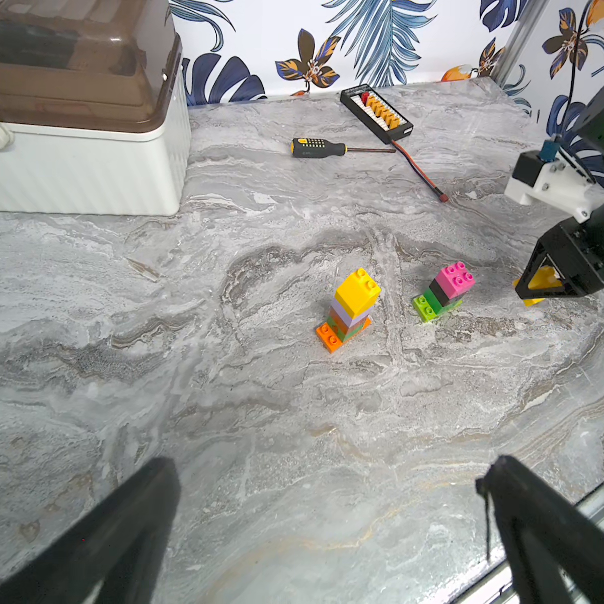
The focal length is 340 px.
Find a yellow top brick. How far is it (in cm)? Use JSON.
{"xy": [357, 294], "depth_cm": 33.9}
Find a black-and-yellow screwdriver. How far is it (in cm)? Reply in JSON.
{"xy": [307, 147], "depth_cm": 54.8}
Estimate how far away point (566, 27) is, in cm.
71.2
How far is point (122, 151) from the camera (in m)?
0.363
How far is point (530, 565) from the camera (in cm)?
8.1
